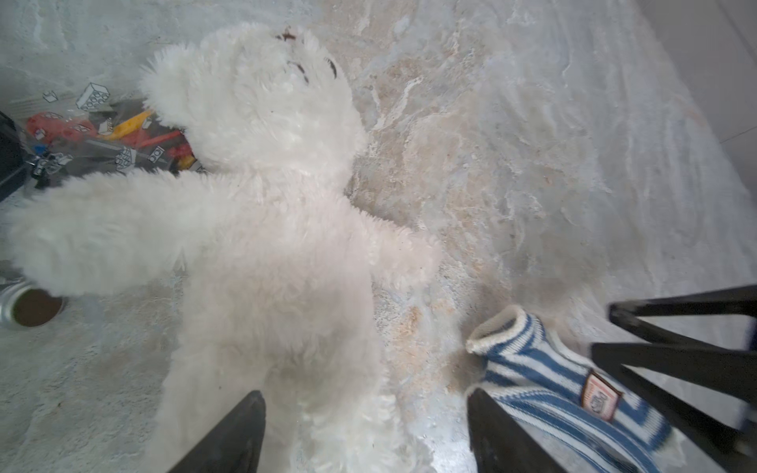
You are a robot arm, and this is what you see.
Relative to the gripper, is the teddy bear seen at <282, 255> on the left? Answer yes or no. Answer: Yes.
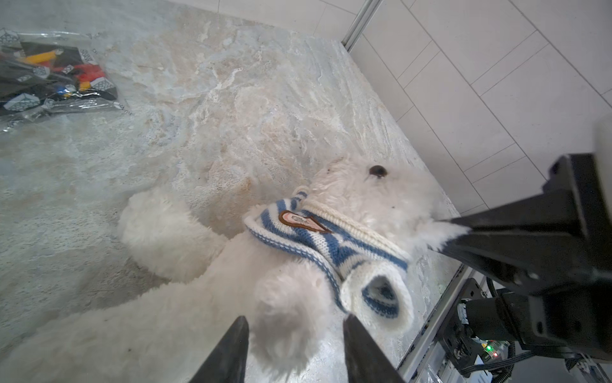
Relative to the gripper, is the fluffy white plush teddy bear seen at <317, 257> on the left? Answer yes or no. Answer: No.
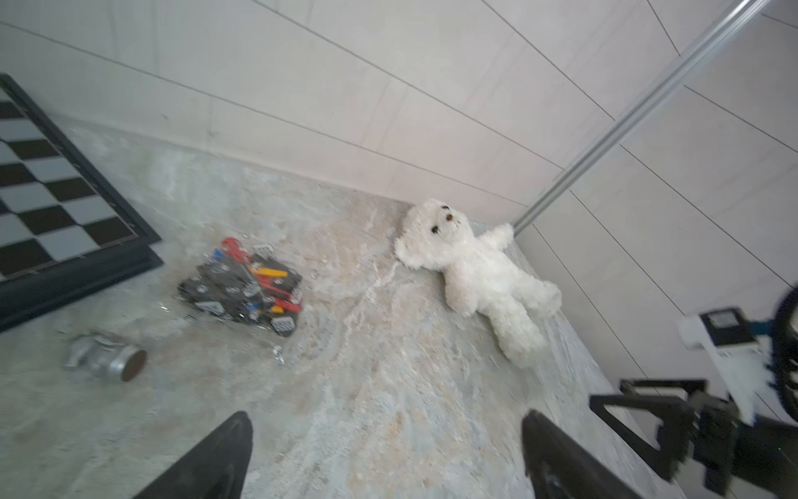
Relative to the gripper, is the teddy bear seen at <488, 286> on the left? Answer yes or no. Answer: No.
